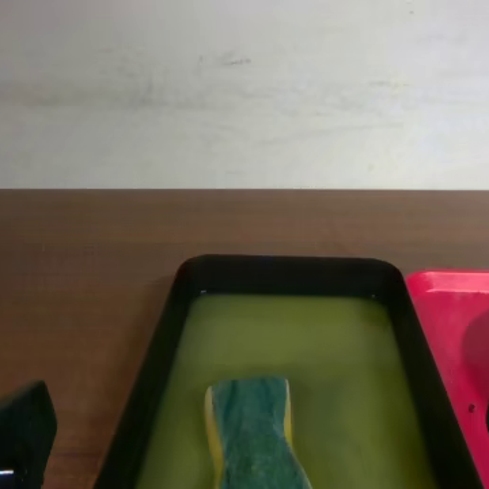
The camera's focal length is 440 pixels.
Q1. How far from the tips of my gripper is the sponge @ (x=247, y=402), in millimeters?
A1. About 189 mm.

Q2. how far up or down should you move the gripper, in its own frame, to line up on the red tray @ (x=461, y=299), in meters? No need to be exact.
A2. Down: 0.15 m.

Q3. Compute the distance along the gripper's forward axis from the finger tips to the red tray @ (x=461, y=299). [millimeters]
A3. About 271 mm.

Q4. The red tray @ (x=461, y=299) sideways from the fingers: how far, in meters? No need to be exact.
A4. Right: 0.17 m.

